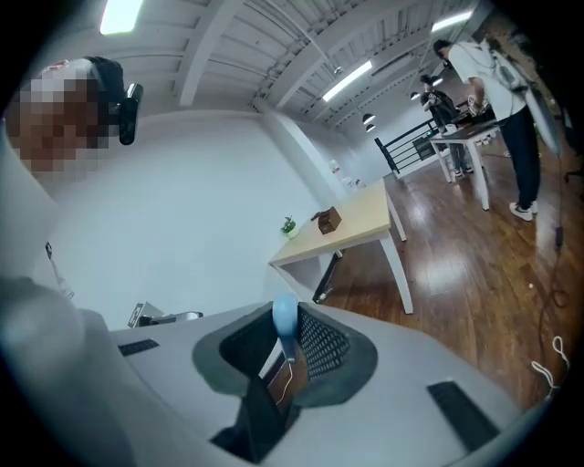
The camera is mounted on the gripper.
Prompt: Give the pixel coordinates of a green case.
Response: green case not visible

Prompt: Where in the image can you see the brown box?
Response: (328,220)

